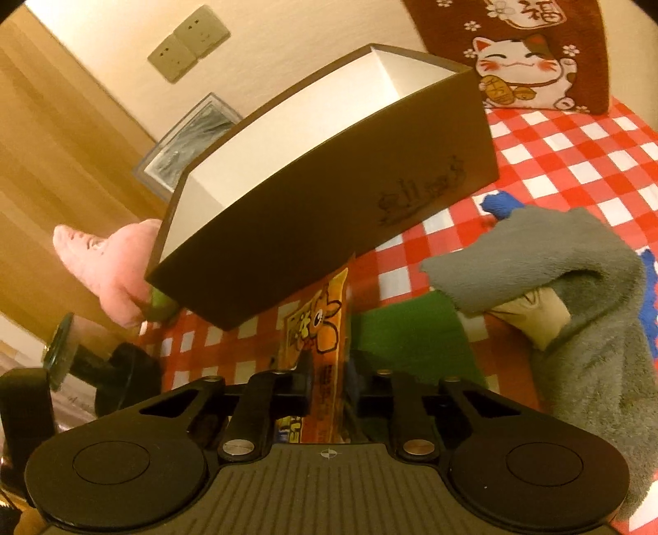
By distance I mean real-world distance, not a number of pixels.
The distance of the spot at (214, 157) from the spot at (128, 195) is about 25 centimetres.
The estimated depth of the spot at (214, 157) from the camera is 42 centimetres.
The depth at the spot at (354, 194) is 24 centimetres.
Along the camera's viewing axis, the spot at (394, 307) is 19 centimetres out.
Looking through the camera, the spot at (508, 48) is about 22 centimetres away.
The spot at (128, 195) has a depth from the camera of 51 centimetres.
